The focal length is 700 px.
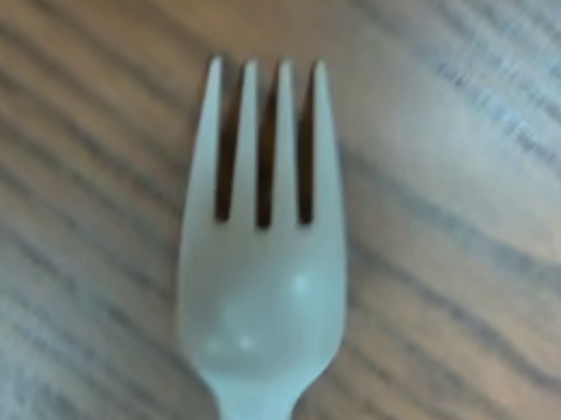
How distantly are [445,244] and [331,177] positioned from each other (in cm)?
2.2

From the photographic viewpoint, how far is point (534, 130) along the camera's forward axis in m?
0.113

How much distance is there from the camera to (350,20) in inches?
4.23

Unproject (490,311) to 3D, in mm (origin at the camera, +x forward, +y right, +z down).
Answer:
(121, 35, 17)

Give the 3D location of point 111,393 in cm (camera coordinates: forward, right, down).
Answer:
(12.5, -3.1, 3.4)

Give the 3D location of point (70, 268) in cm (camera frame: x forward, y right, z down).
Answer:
(11.8, -3.6, 1.0)

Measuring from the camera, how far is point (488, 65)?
110mm

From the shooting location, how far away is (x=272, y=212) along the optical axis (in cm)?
11.4

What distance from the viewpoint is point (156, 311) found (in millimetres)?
120

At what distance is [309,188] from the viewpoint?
0.374 feet

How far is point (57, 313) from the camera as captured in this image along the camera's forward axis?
0.393 feet

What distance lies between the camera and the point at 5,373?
4.85 inches

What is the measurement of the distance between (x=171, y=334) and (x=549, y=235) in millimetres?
65

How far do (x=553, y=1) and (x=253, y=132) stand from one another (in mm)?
47

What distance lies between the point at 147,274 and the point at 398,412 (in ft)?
0.167

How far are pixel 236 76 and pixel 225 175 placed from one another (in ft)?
0.052

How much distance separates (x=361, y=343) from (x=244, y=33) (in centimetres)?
5.6

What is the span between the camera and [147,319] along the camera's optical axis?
0.395ft
